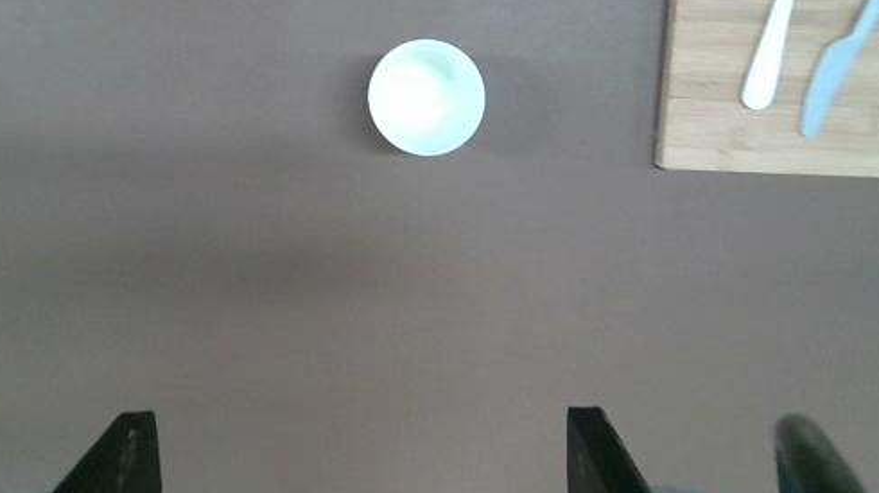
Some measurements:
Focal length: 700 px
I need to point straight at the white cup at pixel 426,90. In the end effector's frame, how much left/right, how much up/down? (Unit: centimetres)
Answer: Move the gripper 2.8 centimetres right and 7.4 centimetres up.
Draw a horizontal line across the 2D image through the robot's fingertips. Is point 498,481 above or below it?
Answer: In the 2D image, point 498,481 is below the robot's fingertips.
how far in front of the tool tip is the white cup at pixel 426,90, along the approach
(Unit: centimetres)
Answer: The white cup at pixel 426,90 is 35.8 centimetres ahead.
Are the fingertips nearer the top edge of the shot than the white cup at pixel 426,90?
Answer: No.
